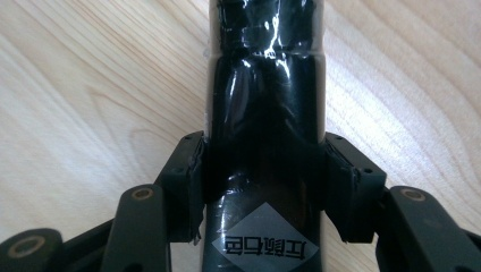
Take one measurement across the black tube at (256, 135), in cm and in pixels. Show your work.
True span ≈ 3.9 cm
Endpoints: (206, 134), (324, 137)
Span in the image = sqrt((324 - 206)^2 + (137 - 134)^2) = 118 px
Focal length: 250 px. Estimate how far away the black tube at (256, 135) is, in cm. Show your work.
Distance = focal length * true span / span in the image = 250 * 3.9 / 118 = 8.3 cm
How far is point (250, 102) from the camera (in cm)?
7.6
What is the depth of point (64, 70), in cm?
12.6
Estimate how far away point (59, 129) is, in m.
0.13
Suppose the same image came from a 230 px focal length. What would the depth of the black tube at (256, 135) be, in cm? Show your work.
Distance = focal length * true span / span in the image = 230 * 3.9 / 118 = 7.6 cm
